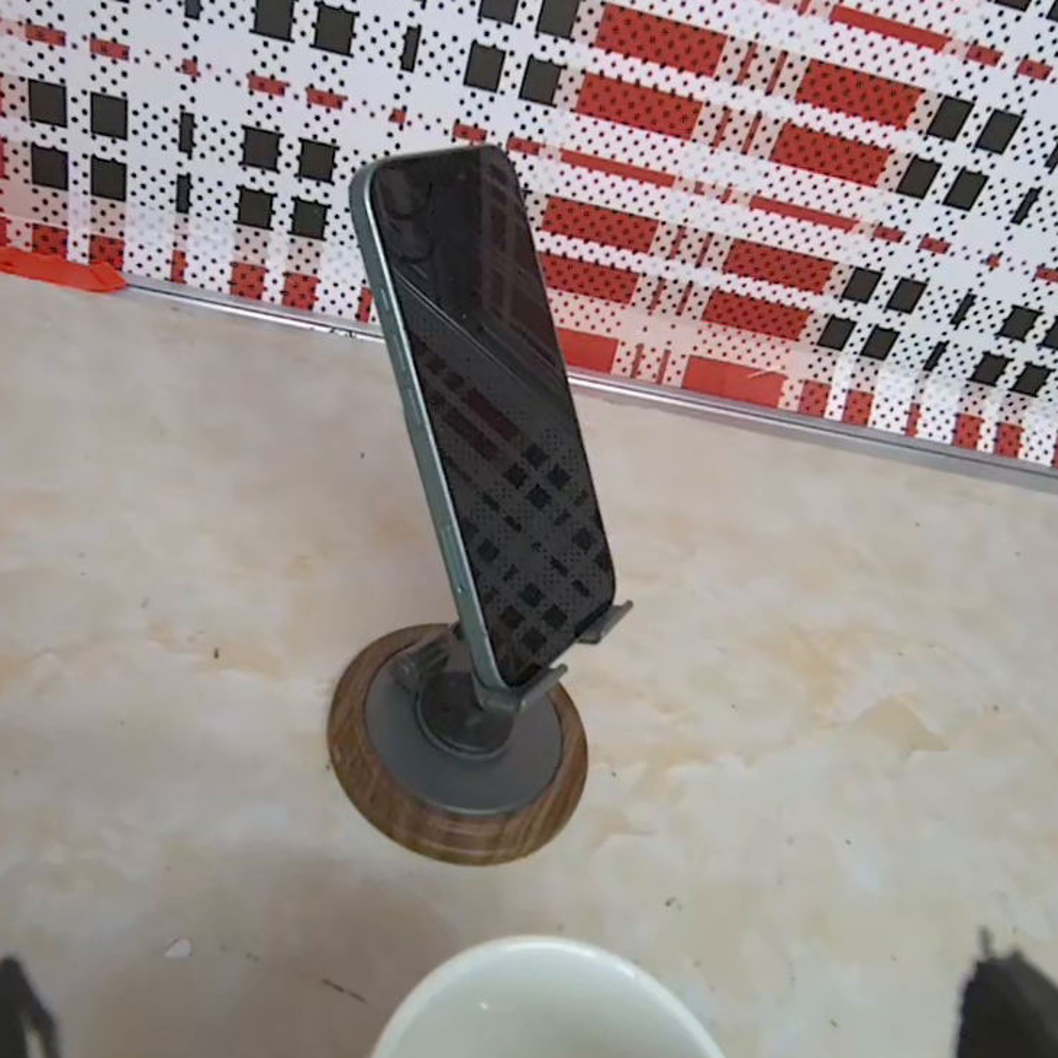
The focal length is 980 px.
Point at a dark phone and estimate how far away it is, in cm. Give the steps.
Position in the image: (458, 263)
Edges: (426, 154), (552, 659)
Span in pixels = sqrt((552 - 426)^2 + (659 - 154)^2) = 520 px
Physical span ≈ 14.5 cm
Distance from the camera = focal length * physical span / span in pixels = 980 * 14.5 / 520 = 27.3 cm
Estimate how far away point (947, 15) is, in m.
0.505
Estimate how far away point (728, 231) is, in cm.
57.9
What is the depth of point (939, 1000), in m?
0.322
